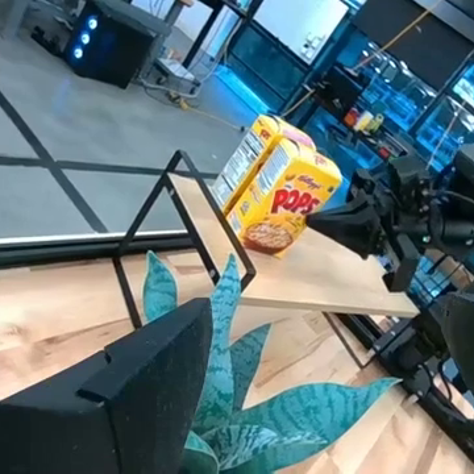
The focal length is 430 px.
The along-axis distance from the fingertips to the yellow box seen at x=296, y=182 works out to 14.2 in.
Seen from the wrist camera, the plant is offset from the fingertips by 1.1 in to the left.
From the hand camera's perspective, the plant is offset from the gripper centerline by 6.2 in down.
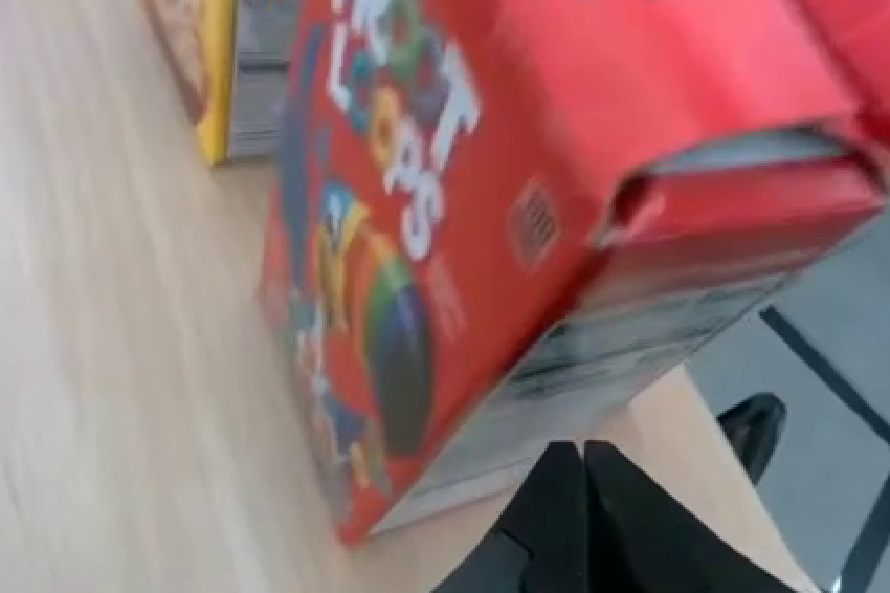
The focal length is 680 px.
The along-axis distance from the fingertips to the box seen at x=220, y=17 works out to 2.6 in.
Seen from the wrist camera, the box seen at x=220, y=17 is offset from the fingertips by 2.8 in to the left.
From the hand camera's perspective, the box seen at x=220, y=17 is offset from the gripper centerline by 2.9 in up.
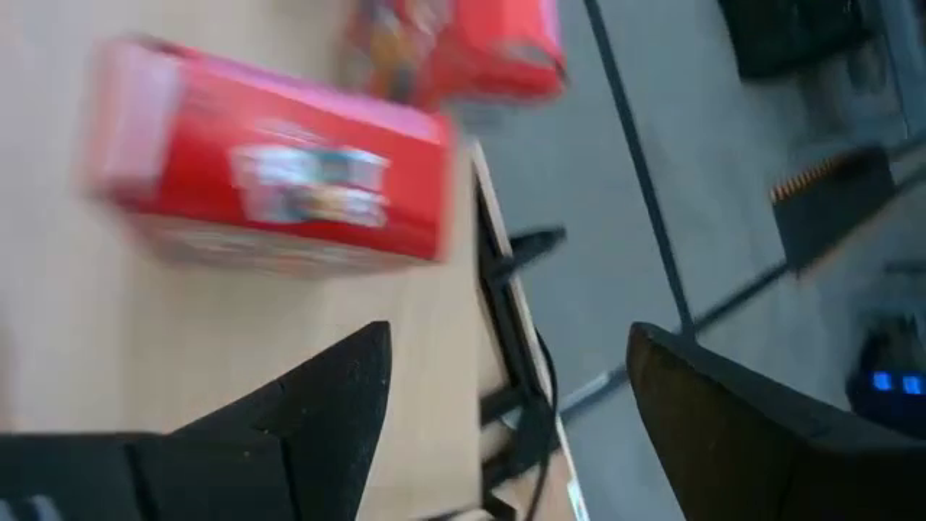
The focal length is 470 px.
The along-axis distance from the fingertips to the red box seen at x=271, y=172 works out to 0.3 in.
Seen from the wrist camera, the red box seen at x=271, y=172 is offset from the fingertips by 2.1 in to the left.
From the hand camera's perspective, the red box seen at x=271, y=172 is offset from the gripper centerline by 1.5 in up.
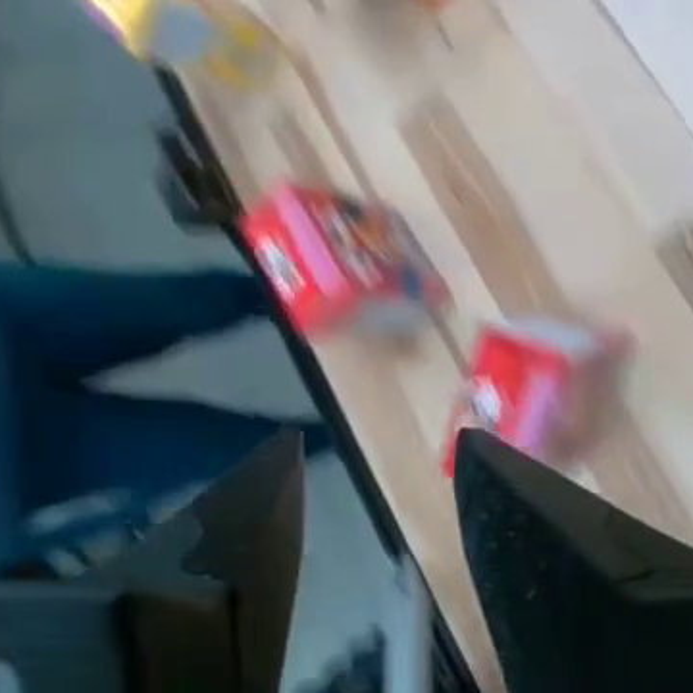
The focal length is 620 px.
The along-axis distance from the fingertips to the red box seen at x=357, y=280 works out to 8.2 in.
